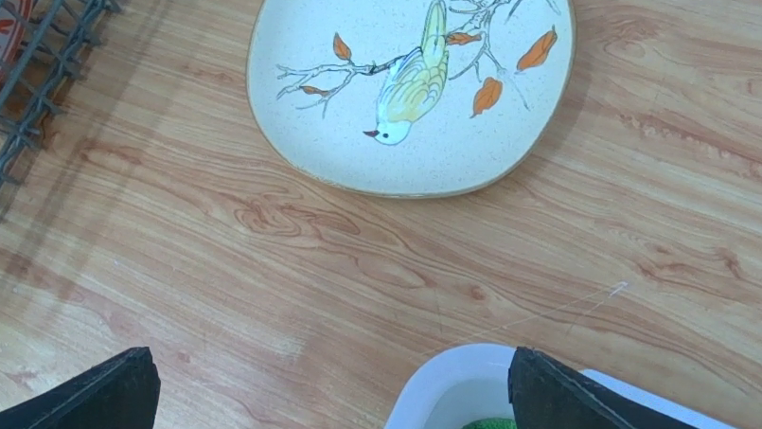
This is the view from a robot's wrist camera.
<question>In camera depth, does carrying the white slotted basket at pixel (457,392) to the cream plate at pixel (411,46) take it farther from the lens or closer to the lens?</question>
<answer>farther</answer>
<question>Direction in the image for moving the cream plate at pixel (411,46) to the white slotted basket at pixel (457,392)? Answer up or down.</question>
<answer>down</answer>
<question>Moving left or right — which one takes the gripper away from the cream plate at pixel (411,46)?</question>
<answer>left</answer>
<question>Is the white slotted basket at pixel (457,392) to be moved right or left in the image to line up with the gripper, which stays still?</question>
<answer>left</answer>
